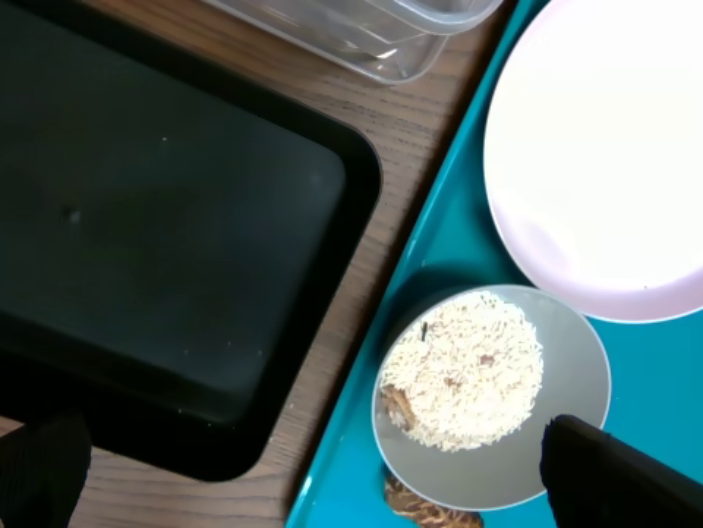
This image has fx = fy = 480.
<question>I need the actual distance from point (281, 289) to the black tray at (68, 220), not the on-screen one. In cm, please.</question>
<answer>11.5 centimetres.</answer>
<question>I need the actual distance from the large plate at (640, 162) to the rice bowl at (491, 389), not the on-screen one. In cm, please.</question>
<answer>14.7 centimetres.</answer>
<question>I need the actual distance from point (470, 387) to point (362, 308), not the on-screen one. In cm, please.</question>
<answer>7.3 centimetres.</answer>
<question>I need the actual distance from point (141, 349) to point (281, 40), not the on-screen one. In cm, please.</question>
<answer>17.8 centimetres.</answer>
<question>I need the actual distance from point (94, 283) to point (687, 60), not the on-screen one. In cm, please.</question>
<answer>33.2 centimetres.</answer>
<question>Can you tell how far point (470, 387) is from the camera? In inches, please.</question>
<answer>10.4 inches.</answer>
